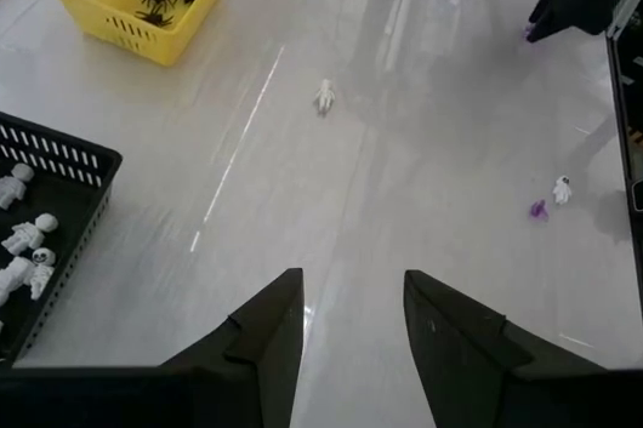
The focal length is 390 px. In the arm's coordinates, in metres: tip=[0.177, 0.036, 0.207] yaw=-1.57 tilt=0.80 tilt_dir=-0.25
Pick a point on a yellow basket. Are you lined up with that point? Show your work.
Yellow basket: at (102, 13)
Spot straight below the gripper: (264, 353)
Error right in the image ≈ -0.158 m
Error up in the image ≈ 0.262 m
Image right, in the arm's axes = (cos(yaw), sin(yaw)) = (cos(-1.57), sin(-1.57)) = (0.001, -1.000)
Image up, in the arm's axes = (-sin(yaw), cos(yaw)) = (1.000, 0.001)
Move = error right × image right + error up × image up = -0.158 × (0.001, -1.000) + 0.262 × (1.000, 0.001) = (0.262, 0.158) m
New position = tip + move = (0.177, 0.036) + (0.262, 0.158) = (0.439, 0.194) m
Length of the move = √(0.262² + 0.158²) = 0.306 m
Lined up (within 0.02 m)? 0.306 ≥ 0.02, so no
